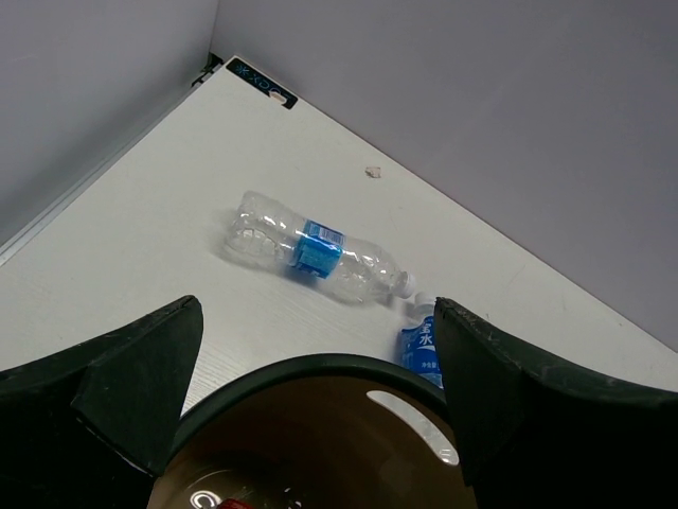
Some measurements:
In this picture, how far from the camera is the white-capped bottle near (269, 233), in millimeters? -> 460 millimeters
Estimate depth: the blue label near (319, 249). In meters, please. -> 0.453 meters
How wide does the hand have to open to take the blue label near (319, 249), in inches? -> 1.9 inches
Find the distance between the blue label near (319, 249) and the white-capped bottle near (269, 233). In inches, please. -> 2.3 inches
